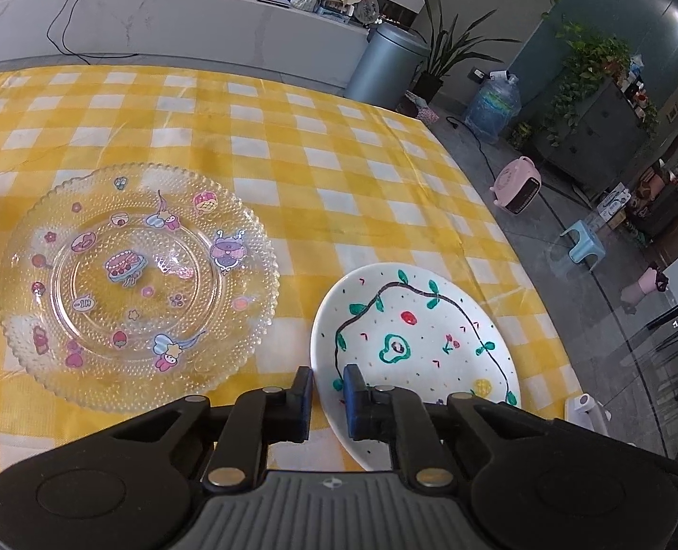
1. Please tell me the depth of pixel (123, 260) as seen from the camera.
Pixel (123, 260) sits about 15.9 cm away.
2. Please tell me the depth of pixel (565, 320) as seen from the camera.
Pixel (565, 320) sits about 115.7 cm away.
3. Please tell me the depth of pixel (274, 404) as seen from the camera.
Pixel (274, 404) sits about 10.1 cm away.
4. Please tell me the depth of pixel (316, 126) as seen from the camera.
Pixel (316, 126) sits about 32.4 cm away.
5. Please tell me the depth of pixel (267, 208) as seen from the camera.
Pixel (267, 208) sits about 22.8 cm away.
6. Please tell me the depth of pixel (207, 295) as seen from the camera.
Pixel (207, 295) sits about 16.8 cm away.
